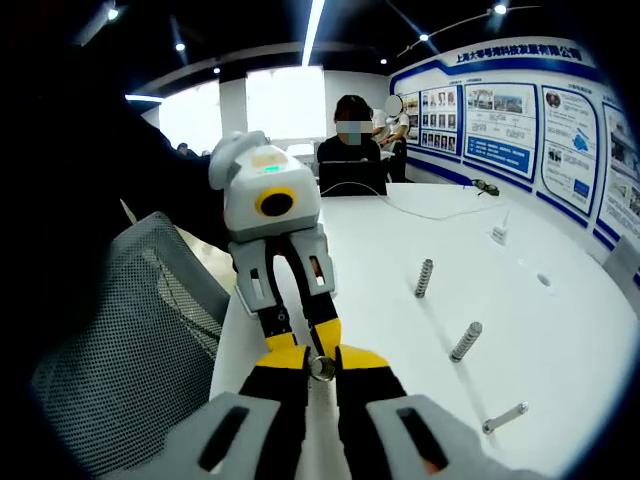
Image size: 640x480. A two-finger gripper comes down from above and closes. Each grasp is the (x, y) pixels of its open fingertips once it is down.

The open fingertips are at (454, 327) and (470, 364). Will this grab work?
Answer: Yes

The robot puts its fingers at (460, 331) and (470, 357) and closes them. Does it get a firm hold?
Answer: Yes

